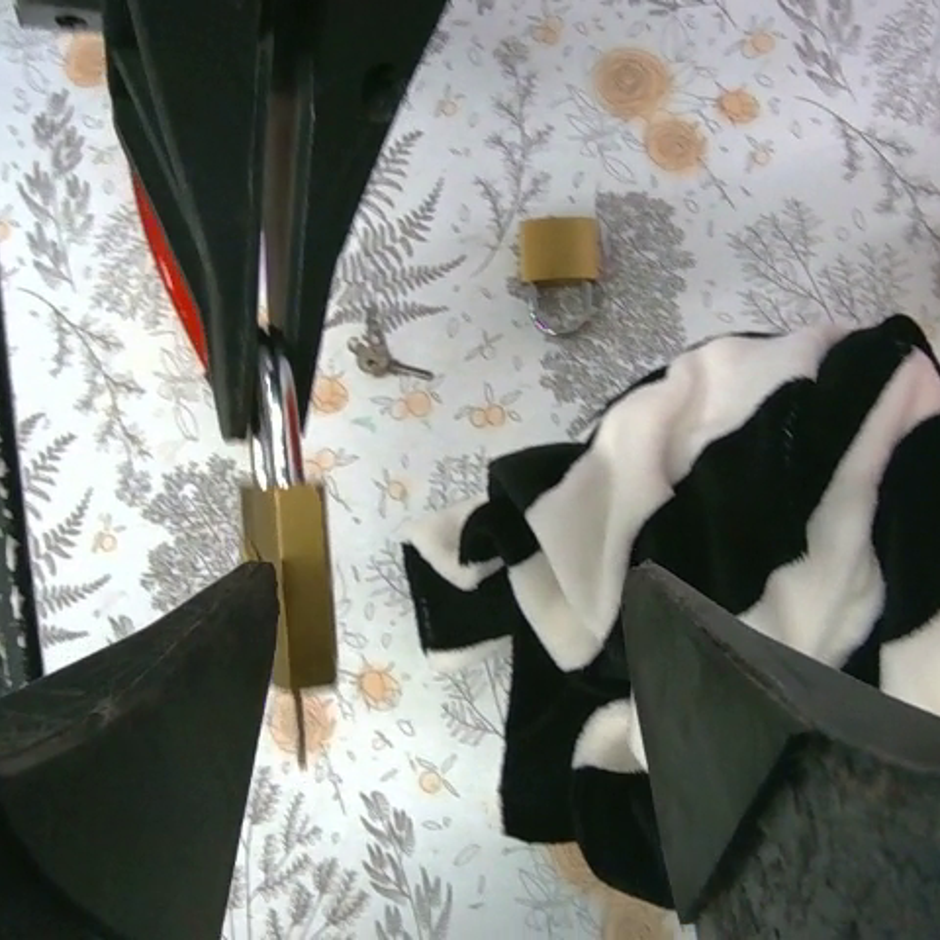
what sideways move puts the gripper in line with the black-and-white cloth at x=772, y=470?
A: right by 11.3 cm
B: left by 11.3 cm
Answer: A
left or right to line up w/ the brass padlock at x=282, y=500?
A: right
B: left
Answer: B
Compute the distance along the gripper's forward axis from the finger tips to the brass padlock at x=282, y=500. Measure in centimetres.
Answer: 1.6 cm
Along the tool's pointing axis, how far past the tip is the black-and-white cloth?
A: 5.5 cm
B: 2.7 cm
C: 11.3 cm
Answer: C
